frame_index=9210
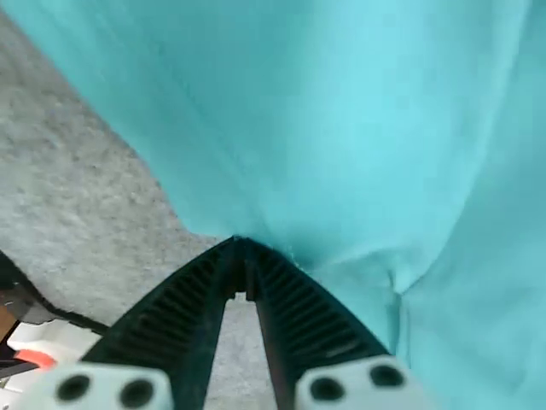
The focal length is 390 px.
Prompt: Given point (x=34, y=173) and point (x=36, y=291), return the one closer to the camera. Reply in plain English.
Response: Point (x=34, y=173) is nearer the lens.

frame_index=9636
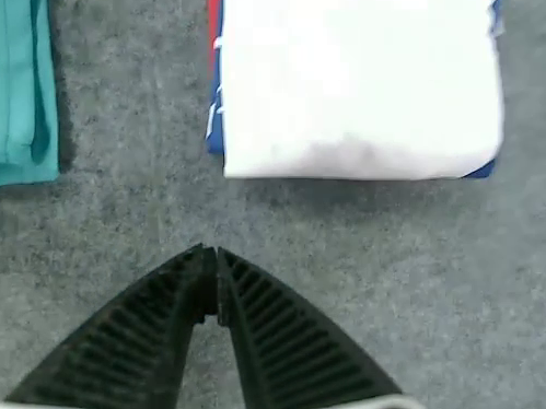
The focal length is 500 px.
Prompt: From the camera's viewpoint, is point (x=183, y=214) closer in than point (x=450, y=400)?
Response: Yep

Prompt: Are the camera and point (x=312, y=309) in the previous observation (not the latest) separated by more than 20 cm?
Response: Nope

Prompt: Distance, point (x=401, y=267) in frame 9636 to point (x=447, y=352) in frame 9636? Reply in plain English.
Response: About 6.7 cm.

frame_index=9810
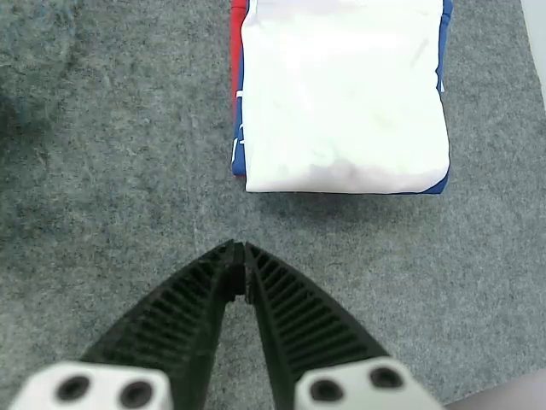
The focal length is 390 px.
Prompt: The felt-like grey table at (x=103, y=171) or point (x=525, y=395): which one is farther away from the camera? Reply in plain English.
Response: point (x=525, y=395)

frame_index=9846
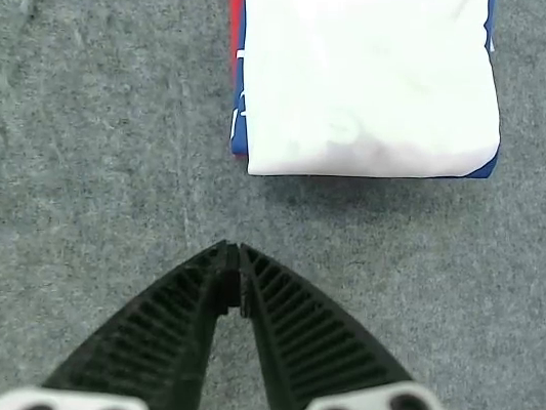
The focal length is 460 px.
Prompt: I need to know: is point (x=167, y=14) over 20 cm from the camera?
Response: Yep

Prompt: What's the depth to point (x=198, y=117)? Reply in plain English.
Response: It's 29.5 cm away.

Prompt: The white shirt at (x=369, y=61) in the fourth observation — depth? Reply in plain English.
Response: That's 26.9 cm.

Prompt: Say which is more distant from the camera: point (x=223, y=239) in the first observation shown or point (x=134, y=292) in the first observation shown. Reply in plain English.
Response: Point (x=134, y=292) in the first observation shown is farther.

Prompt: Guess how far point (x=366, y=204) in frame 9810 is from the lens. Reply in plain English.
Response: It's roughly 34.5 cm from the lens.

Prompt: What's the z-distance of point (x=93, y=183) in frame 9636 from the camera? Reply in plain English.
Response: It's 27.4 cm away.

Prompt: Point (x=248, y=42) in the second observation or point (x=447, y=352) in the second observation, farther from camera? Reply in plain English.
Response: Point (x=447, y=352) in the second observation is further away.

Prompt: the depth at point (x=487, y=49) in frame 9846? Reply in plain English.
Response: Its depth is about 28.3 cm.

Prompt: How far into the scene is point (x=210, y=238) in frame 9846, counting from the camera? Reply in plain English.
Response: The camera is 29.0 cm from point (x=210, y=238) in frame 9846.

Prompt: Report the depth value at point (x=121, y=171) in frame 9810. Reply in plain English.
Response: It's about 27.9 cm away.

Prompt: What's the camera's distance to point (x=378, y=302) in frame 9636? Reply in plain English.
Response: About 33.1 cm.

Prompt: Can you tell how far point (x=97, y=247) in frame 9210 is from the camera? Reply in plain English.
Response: That's 16.5 cm.

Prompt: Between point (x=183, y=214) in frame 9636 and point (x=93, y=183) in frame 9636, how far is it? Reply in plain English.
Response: I'd say 5.4 cm.

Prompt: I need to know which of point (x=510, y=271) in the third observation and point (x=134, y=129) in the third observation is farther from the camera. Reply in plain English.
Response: Point (x=510, y=271) in the third observation.

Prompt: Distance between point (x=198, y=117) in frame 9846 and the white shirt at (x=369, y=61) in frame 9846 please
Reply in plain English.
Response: Looks like 11.0 cm.

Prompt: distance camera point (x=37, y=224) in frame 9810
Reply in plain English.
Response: Roughly 25.7 cm from the viewpoint.

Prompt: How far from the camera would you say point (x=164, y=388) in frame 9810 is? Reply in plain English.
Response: I'd say 7.1 cm.

